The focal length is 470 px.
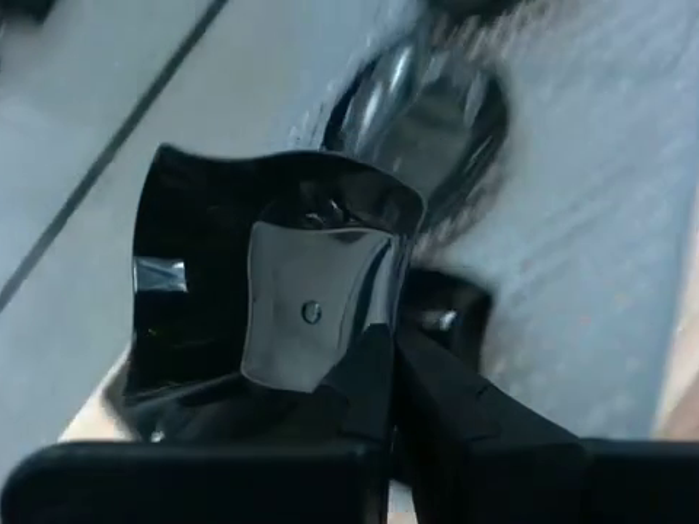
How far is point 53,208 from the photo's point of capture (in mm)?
1706

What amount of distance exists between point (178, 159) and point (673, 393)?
315mm

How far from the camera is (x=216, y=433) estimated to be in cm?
13.1

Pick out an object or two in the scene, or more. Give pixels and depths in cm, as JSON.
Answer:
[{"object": "glossy black square plate", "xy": [274, 277], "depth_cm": 13.4}]

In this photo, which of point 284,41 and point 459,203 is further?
point 284,41

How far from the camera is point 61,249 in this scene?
1.631 m

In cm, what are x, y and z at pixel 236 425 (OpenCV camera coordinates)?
(-3.1, 4.6, 13.0)

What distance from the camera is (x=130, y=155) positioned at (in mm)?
1648

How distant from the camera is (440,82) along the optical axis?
0.747 feet

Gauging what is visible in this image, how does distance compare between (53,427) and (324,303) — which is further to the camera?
(53,427)

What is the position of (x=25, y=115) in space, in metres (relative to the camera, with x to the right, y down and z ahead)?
(-1.319, -0.595, 1.903)

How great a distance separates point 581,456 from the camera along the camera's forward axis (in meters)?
0.035

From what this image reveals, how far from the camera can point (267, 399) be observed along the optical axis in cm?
13.3

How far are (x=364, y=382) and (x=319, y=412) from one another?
1.2 centimetres

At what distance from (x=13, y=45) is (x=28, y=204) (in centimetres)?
83.3

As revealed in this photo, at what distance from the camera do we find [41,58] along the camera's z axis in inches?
77.26

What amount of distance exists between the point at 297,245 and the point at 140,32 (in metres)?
2.030

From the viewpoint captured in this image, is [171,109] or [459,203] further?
[171,109]
